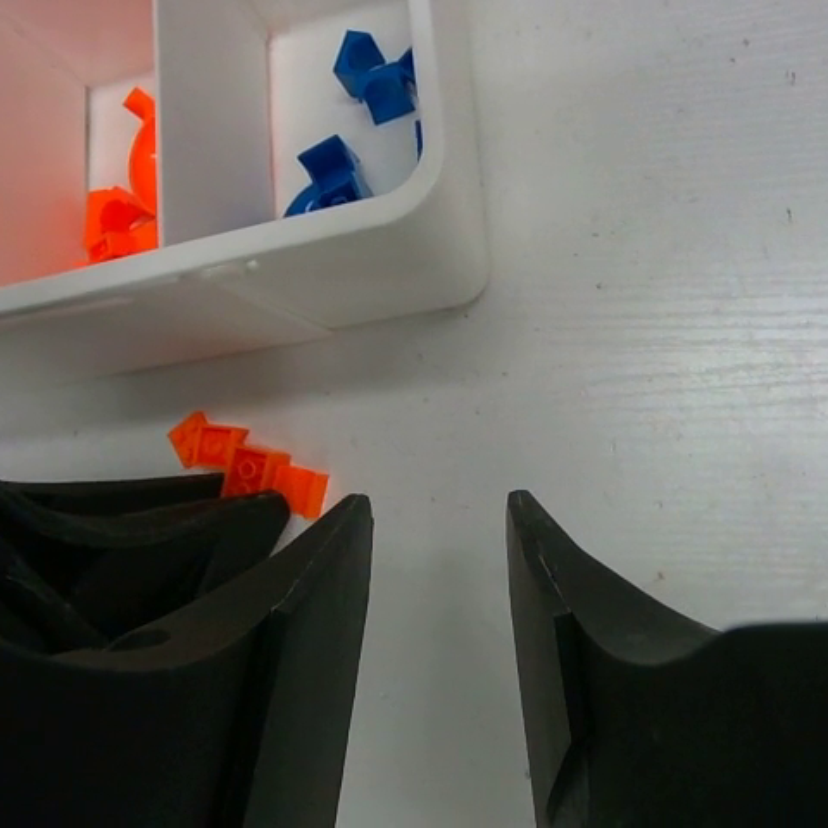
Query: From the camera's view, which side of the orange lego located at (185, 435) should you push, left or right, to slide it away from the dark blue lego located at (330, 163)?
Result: right
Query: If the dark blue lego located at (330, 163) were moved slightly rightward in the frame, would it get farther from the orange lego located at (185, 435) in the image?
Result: yes
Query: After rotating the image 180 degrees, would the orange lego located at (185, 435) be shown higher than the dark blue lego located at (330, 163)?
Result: yes
